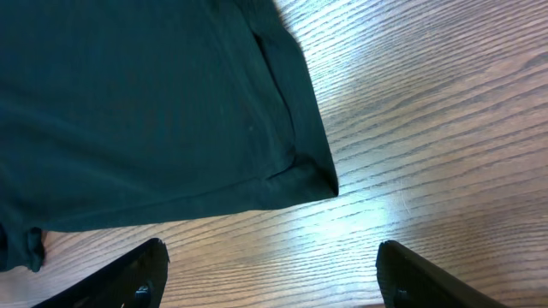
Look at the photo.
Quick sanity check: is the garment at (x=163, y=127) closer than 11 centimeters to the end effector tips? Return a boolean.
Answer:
False
